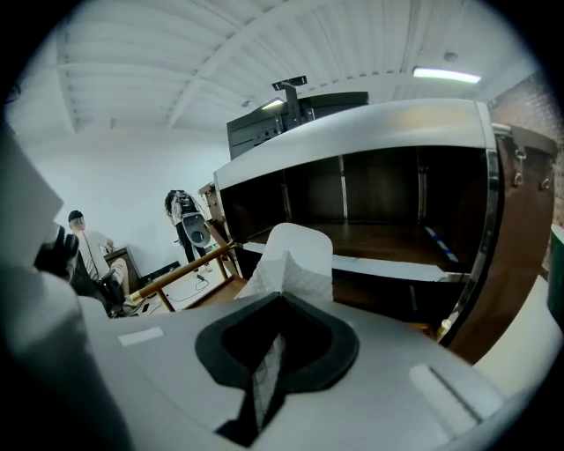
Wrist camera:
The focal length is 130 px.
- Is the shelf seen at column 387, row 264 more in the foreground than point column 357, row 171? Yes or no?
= Yes
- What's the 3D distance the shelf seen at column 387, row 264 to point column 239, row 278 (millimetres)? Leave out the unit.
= 485
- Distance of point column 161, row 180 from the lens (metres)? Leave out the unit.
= 1.919
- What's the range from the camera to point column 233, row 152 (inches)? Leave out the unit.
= 41.0
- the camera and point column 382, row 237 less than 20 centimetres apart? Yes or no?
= No
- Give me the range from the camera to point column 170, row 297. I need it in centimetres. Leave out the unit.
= 127.9
